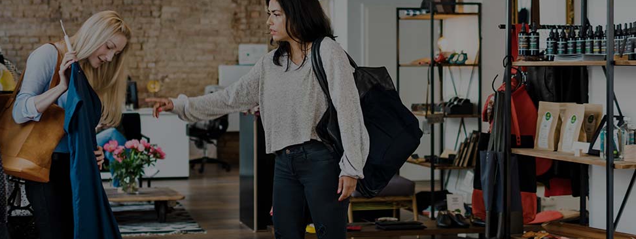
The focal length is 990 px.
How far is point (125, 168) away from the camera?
334 inches

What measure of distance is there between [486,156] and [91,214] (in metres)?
1.61

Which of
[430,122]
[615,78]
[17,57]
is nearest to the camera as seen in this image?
[615,78]

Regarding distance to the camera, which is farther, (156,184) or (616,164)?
(156,184)

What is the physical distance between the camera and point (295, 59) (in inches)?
144

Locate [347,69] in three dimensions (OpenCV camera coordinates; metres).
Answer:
(0.11, -0.18, 3.56)

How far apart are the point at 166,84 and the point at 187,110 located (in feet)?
35.8

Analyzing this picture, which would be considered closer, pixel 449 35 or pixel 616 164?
pixel 616 164

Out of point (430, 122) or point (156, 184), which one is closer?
point (430, 122)

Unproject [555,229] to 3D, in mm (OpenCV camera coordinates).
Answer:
(983, 454, 4053)

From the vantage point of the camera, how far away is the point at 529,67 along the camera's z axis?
5.78 metres

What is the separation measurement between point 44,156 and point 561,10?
6.08 m

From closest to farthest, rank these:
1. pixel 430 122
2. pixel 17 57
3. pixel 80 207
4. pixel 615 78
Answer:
pixel 80 207 → pixel 615 78 → pixel 430 122 → pixel 17 57

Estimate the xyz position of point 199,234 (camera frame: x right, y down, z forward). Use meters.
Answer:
(-0.93, 0.90, 7.74)

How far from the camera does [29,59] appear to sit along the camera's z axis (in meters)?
3.54

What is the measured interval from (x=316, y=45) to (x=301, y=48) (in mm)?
73

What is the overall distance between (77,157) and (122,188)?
519 cm

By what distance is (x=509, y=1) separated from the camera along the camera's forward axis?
399cm

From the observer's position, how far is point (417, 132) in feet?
12.4

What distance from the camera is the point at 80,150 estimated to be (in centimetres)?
343

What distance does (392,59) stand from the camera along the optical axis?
1188 cm

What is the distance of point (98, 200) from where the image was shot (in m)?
3.46

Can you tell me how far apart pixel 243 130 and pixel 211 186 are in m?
3.45
